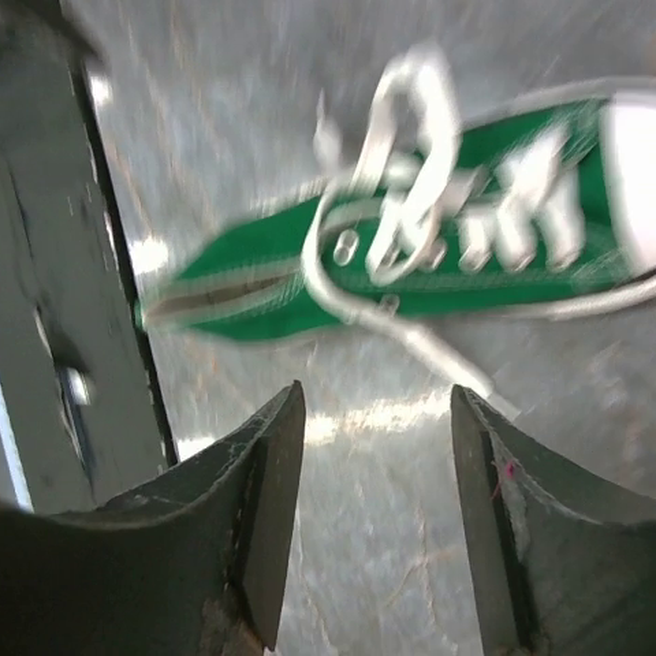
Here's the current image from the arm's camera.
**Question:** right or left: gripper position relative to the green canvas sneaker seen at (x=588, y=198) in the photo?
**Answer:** left

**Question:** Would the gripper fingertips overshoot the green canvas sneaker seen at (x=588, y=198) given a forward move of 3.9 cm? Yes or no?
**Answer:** no

